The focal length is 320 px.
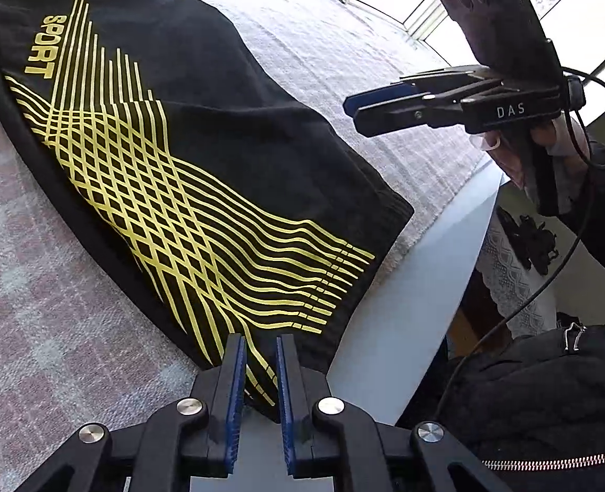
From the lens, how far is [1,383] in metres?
0.079

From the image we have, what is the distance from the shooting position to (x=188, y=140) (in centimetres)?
17.9

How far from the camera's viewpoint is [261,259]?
171 mm

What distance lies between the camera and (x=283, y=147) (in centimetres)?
21.9

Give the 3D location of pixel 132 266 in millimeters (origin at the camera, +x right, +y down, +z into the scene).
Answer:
(-77, 9, 133)

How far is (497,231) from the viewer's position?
957 millimetres

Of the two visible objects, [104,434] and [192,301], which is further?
[192,301]

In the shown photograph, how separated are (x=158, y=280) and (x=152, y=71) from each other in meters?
0.162

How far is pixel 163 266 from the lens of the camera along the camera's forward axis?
0.136 meters

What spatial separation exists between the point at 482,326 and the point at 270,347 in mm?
1199

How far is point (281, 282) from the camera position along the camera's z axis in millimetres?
171

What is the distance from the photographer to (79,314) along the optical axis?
114 mm

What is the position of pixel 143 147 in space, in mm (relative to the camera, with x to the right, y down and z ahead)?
(-87, -56, 159)

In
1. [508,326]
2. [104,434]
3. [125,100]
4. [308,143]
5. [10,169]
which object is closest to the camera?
[104,434]

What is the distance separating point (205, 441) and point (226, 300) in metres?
0.087

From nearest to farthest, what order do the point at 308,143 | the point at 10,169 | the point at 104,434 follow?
the point at 104,434, the point at 10,169, the point at 308,143

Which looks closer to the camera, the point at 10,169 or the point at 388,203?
the point at 10,169

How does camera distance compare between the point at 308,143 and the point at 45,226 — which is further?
the point at 308,143

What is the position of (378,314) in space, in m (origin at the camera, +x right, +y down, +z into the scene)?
(0.052, 0.045, 0.210)

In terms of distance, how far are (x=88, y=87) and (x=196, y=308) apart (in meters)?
0.161

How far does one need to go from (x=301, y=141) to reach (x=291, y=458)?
0.210m

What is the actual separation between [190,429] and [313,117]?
0.779ft

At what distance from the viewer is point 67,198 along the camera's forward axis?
0.415ft
